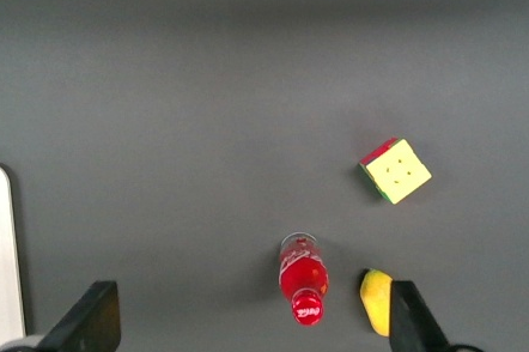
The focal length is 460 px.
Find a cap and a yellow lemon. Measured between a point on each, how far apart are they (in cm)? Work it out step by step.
Cap: pixel (305, 303), depth ≈ 41.4 cm
Yellow lemon: pixel (375, 286), depth ≈ 55.6 cm
Offset in the image plane ≈ 9.8 cm
Depth offset = 55.6 - 41.4 = 14.2 cm
Distance = sqrt(offset in the image plane^2 + depth offset^2) = sqrt(9.8^2 + 14.2^2) = 17.3 cm
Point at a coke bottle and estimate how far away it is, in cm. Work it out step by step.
Location: (303, 277)
Edge pixels: (279, 278), (327, 278)
Size in the image = 327 - 279 = 48 px
Physical size ≈ 4.9 cm
Distance = focal length * physical size / size in the image = 460 * 4.9 / 48 = 47.0 cm
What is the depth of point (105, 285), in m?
0.133
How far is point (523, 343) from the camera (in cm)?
60.0
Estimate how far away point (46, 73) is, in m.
0.593
